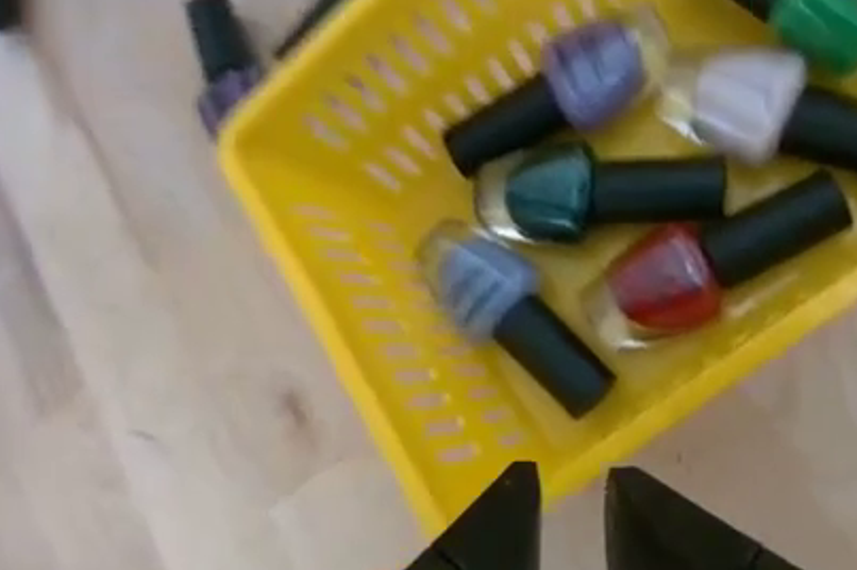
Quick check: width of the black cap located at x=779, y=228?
Best guess: 1.4 cm.
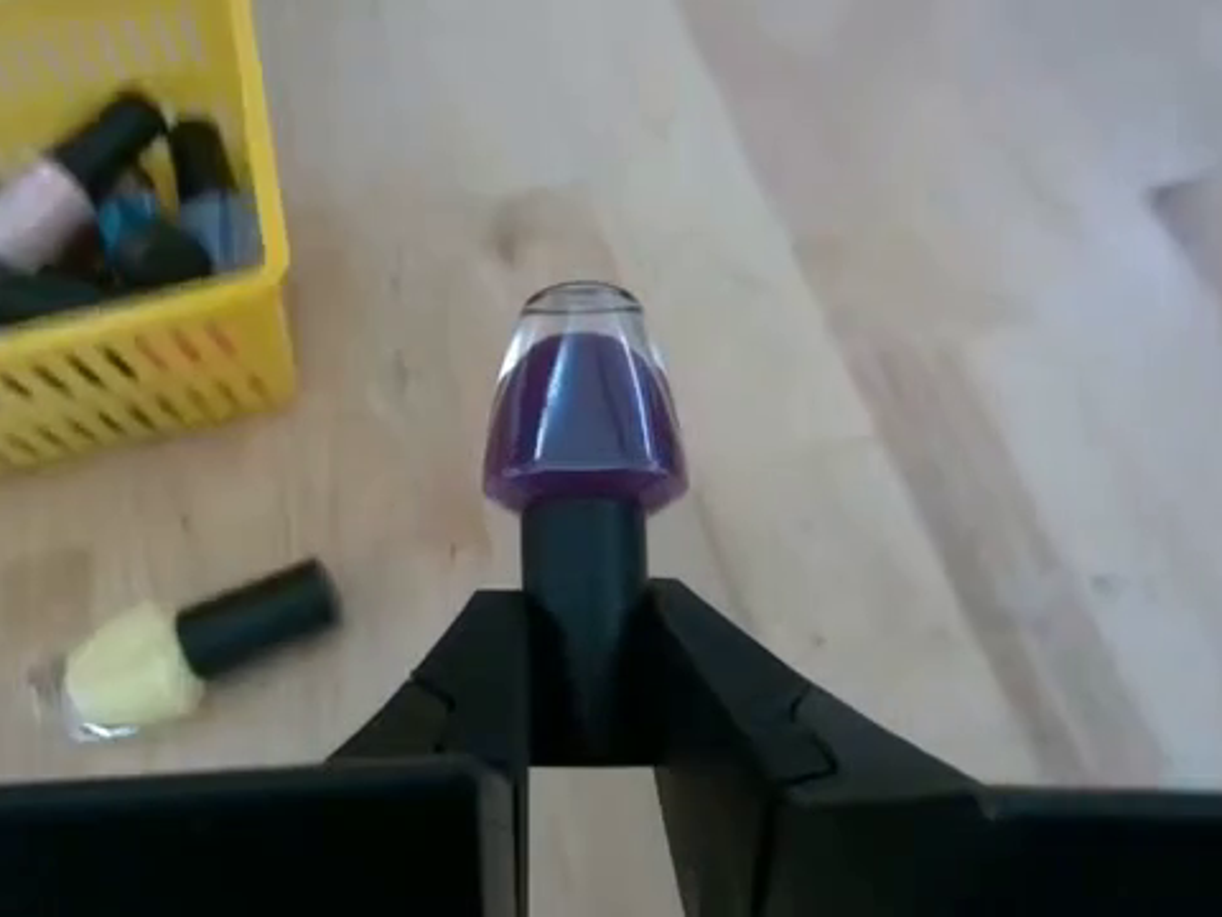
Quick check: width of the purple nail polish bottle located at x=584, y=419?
Best guess: 2.2 cm.
